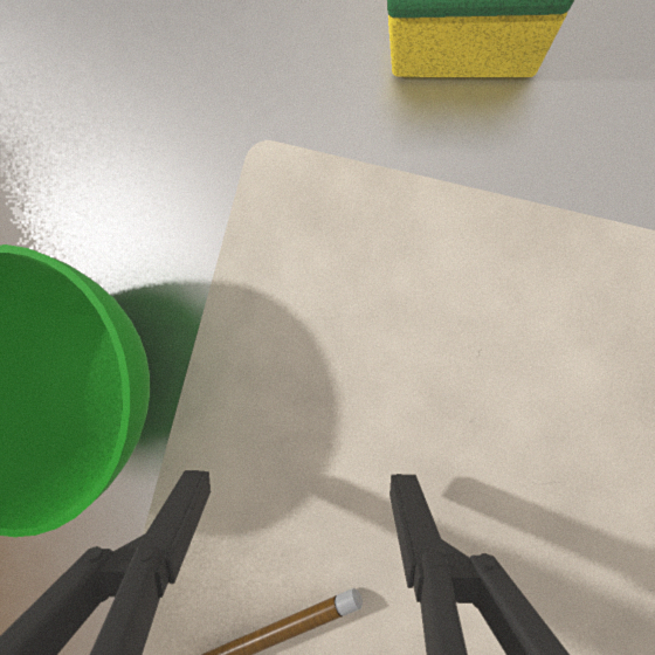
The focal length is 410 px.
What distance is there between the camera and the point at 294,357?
0.599 ft

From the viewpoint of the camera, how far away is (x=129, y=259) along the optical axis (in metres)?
0.20

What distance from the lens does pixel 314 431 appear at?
18.2cm

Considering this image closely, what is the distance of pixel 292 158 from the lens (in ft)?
0.59

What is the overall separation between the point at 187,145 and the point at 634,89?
18.3 centimetres

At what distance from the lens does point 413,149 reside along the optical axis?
6.70 inches

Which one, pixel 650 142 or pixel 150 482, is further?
pixel 150 482

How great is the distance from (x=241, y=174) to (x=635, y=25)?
0.535ft

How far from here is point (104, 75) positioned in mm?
198

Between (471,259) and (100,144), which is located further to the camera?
(100,144)

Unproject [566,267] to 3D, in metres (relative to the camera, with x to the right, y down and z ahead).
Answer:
(0.093, -0.023, 0.160)

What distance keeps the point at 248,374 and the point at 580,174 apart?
15.8 centimetres

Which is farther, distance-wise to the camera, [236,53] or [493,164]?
[236,53]

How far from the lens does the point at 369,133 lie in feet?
0.57

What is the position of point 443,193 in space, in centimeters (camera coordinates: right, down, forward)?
(4.8, -5.5, 16.8)

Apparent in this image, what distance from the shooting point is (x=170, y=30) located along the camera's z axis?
0.625 feet

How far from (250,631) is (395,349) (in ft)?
0.48
